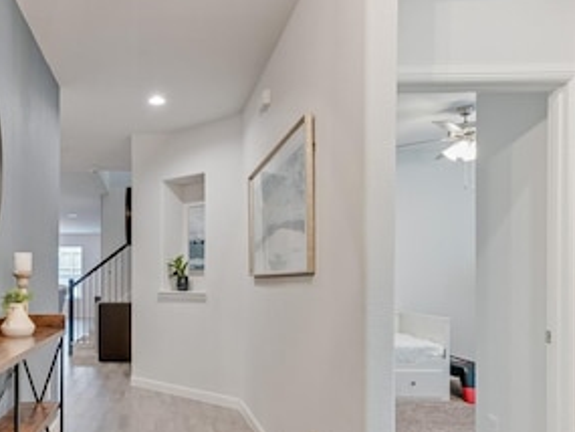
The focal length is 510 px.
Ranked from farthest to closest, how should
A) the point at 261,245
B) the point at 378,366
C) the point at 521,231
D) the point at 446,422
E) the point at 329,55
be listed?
the point at 446,422 → the point at 261,245 → the point at 521,231 → the point at 329,55 → the point at 378,366

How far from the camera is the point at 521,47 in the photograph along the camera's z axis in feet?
8.77

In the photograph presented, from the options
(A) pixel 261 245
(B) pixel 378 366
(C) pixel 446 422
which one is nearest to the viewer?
(B) pixel 378 366

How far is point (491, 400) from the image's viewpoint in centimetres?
295

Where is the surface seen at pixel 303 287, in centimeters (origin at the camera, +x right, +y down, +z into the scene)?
(5, 38, 273)

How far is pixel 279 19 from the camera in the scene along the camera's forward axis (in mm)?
3057

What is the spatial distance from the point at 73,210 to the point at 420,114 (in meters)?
7.73

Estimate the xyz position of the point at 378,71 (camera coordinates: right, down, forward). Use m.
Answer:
(0.28, -0.49, 2.04)

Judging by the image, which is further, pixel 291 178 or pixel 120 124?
pixel 120 124

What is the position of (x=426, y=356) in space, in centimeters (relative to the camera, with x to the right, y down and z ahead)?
(122, 135, 514)

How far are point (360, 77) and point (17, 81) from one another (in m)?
1.70

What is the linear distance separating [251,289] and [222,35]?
1.86 m

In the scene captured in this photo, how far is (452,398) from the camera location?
17.0ft

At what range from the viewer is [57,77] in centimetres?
344

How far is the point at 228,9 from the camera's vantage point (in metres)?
2.87

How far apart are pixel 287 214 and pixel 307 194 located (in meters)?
0.44

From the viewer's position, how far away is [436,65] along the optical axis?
2.62m

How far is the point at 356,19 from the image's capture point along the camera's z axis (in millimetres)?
2151

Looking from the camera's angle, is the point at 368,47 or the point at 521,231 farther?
the point at 521,231

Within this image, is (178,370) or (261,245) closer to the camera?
(261,245)

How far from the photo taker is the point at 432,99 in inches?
185

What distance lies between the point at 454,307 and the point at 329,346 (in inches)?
174

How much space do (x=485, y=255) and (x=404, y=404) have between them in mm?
2257
